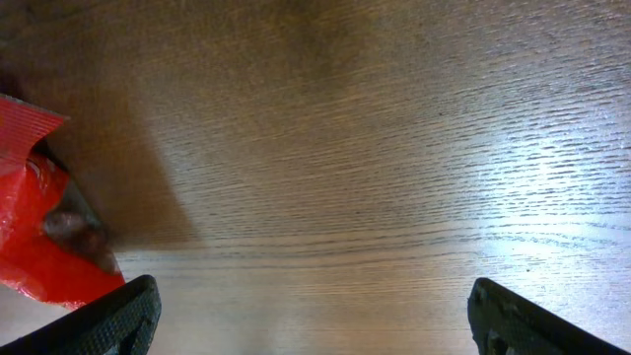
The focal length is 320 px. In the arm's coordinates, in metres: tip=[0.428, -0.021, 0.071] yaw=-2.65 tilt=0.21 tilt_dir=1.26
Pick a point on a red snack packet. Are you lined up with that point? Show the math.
Red snack packet: at (44, 271)
Where the gripper would land: (337, 162)
Error right in the picture ≈ -0.158 m
Error up in the picture ≈ -0.063 m
Picture right, in the arm's axes = (cos(yaw), sin(yaw)) = (cos(-2.65), sin(-2.65)) = (-0.882, -0.472)
Picture up, in the arm's axes = (-sin(yaw), cos(yaw)) = (0.472, -0.882)
Move = error right · picture right + error up · picture up = -0.158 · (-0.882, -0.472) + (-0.063) · (0.472, -0.882) = (0.110, 0.130) m
Goal = tip + move = (0.428, -0.021) + (0.110, 0.130) = (0.538, 0.109) m
Length of the move = √(0.110² + 0.130²) = 0.170 m
Lined up (within 0.02 m)? 0.170 ≥ 0.02, so no
